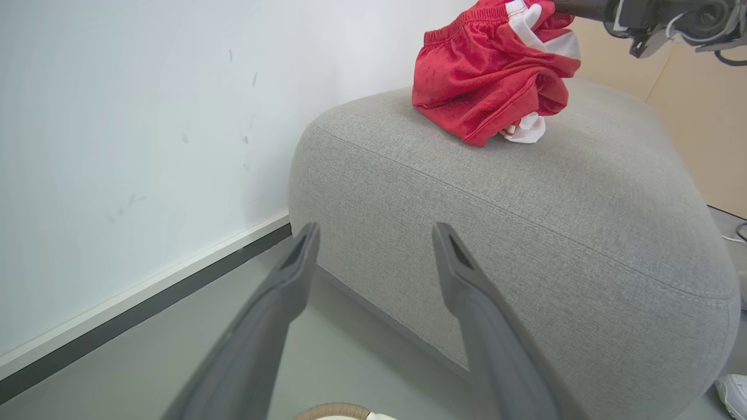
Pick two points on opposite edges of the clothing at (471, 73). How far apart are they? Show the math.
Actual size ~ 17.7 cm
Edge pixels: (415, 73), (573, 73)
Size in pixels = 573 - 415 = 158 px
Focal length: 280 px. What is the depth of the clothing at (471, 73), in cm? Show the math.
Distance = focal length * actual size / size in pixels = 280 * 17.7 / 158 = 31.4 cm
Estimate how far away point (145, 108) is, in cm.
34.4
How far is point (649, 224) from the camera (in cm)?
26.0
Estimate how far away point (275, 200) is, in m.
0.589
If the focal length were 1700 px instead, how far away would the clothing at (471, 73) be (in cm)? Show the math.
Distance = focal length * actual size / size in pixels = 1700 * 17.7 / 158 = 190.4 cm
